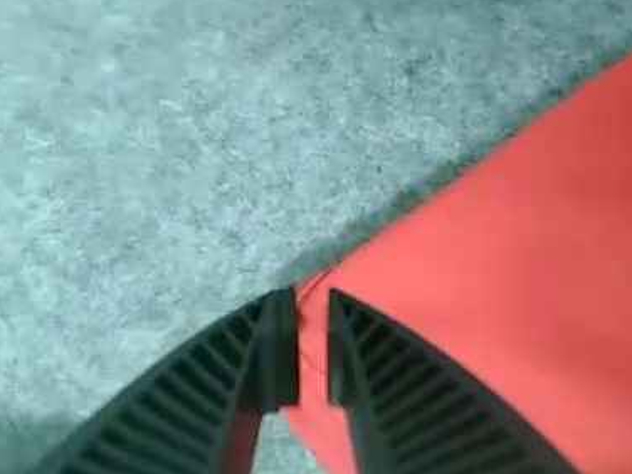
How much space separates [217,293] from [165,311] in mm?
18

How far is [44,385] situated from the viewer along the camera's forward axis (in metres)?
0.25

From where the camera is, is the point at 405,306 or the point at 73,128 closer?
the point at 405,306

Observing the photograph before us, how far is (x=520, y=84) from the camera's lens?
0.20m

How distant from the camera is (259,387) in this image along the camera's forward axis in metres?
0.12

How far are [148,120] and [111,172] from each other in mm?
20

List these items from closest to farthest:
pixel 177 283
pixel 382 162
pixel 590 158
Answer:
pixel 590 158 → pixel 382 162 → pixel 177 283

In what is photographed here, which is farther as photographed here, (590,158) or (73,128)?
(73,128)

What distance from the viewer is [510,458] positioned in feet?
0.30

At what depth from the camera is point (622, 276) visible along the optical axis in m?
0.19

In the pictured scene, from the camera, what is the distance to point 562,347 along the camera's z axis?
0.19m

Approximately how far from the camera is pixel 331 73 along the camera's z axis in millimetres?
211

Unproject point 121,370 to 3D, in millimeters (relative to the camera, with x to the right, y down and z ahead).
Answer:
(-61, 42, 245)

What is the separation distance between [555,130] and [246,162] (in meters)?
0.09

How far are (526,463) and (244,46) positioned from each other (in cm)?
15.6

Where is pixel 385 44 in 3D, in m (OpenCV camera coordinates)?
(0.019, -0.053, 0.206)

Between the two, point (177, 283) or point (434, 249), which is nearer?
point (434, 249)

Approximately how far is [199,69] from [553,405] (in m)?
0.13

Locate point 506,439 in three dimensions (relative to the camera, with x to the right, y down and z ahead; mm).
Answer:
(23, 25, 94)

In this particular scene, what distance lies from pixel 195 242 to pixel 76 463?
0.14 m

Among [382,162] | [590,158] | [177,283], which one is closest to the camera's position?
[590,158]

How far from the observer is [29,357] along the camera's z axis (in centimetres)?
25.2

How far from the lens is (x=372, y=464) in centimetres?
9.9
